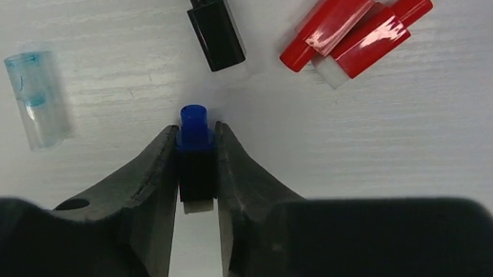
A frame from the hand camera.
**Question:** Estimate how far from the lens the small blue plastic cap at (x=194, y=137) is.
A) 137 millimeters
B) 282 millimeters
**Answer:** A)

**Question:** Is the black cap at (x=209, y=15) inside 30 millimeters of the manipulator's finger tips?
A) No
B) Yes
**Answer:** A)

